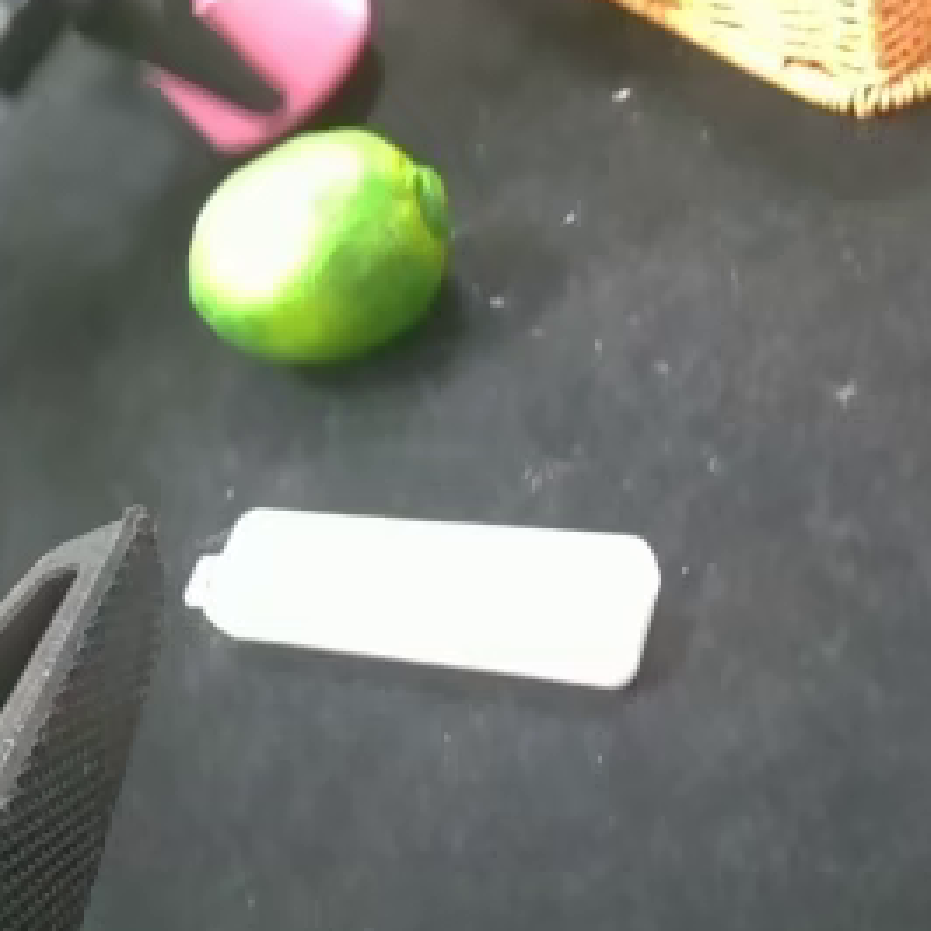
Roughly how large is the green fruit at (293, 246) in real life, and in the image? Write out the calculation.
Actual size ~ 7.5 cm
Opposite edges: (194, 246), (446, 246)
Apparent size = 446 - 194 = 252 px
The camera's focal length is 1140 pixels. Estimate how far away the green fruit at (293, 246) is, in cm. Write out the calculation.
Depth = focal length * actual size / apparent size = 1140 * 7.5 / 252 = 33.9 cm
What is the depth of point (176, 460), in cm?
37.6
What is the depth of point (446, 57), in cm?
43.1
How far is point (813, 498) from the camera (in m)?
0.281
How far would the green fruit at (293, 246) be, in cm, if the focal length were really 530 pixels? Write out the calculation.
Depth = focal length * actual size / apparent size = 530 * 7.5 / 252 = 15.8 cm
